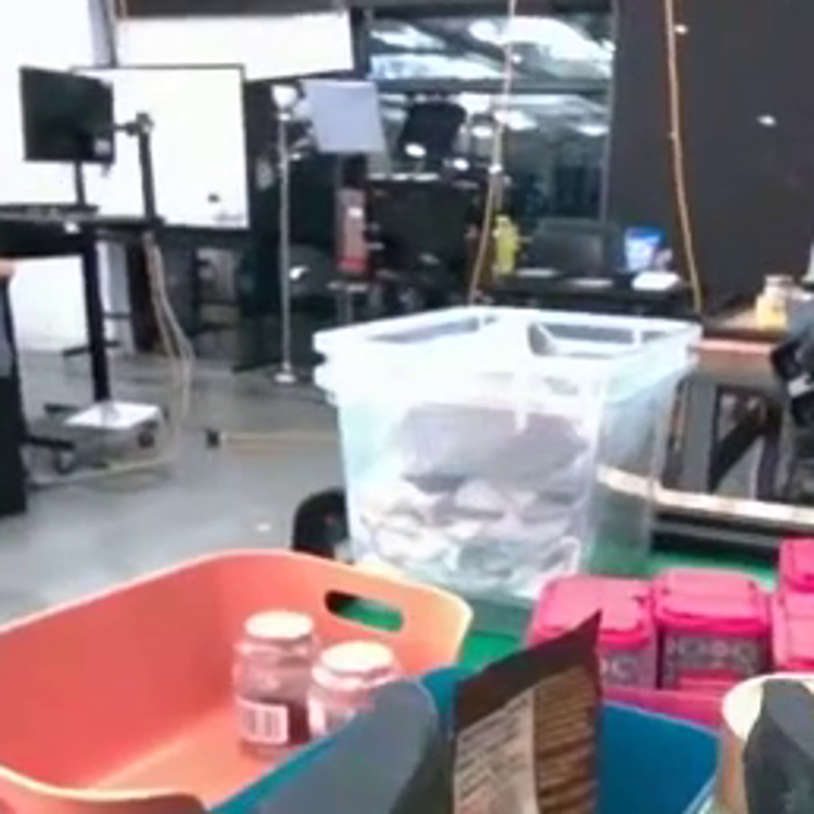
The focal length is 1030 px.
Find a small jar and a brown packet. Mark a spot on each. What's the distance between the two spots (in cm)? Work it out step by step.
Small jar: pixel (276, 648), depth ~ 44.6 cm
Brown packet: pixel (528, 705), depth ~ 26.2 cm
Difference across the image ~ 10.5 cm
Depth difference = 44.6 - 26.2 = 18.4 cm
Total distance = sqrt(difference across the image**2 + depth difference**2) = sqrt(10.5**2 + 18.4**2) = 21.2 cm
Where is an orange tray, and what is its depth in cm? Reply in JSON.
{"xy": [80, 701], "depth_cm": 44.7}
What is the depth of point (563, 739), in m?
0.270
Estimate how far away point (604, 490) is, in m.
0.594
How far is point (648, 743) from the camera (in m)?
0.397
